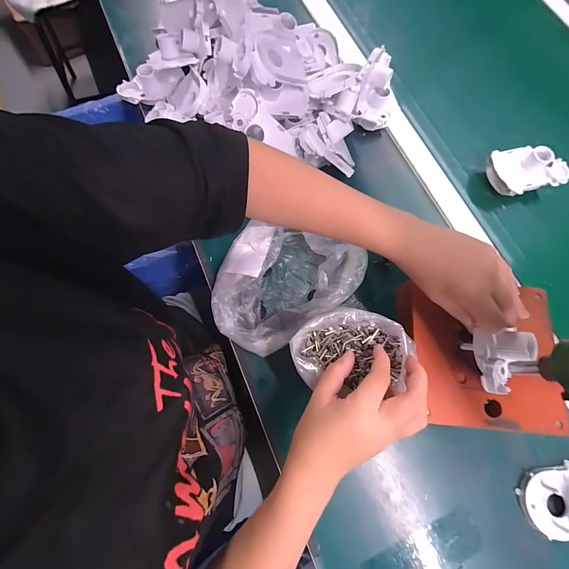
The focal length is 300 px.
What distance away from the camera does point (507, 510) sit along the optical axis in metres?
0.330

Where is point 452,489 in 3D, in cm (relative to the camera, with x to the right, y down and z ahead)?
(18.9, 23.1, 33.5)

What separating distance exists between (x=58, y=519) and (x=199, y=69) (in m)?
0.548

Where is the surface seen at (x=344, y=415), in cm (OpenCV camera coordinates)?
(4.9, 10.6, 24.0)

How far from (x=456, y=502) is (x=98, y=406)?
38.0 cm

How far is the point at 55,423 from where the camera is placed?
0.186 meters

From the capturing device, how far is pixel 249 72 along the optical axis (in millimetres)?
372

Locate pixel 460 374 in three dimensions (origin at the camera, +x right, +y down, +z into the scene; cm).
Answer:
(18.0, 9.2, 30.4)

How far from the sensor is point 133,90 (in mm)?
472

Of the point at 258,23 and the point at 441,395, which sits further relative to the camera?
the point at 258,23

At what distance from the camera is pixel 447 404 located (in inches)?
11.68

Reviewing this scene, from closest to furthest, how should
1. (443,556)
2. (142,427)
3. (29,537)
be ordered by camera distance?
(29,537) < (142,427) < (443,556)

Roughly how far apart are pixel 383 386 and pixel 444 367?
0.102 metres

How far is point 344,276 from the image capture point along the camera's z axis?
0.362 meters

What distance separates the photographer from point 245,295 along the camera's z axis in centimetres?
37.5

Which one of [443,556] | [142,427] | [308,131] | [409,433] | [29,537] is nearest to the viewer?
[29,537]

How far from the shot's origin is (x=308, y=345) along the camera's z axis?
0.301 meters

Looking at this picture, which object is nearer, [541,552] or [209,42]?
[541,552]

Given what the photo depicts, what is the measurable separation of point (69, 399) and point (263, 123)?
35.6 cm

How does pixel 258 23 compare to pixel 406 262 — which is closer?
pixel 406 262

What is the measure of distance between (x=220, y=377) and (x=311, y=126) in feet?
1.172

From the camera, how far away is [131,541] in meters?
0.179

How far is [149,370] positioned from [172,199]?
0.139m
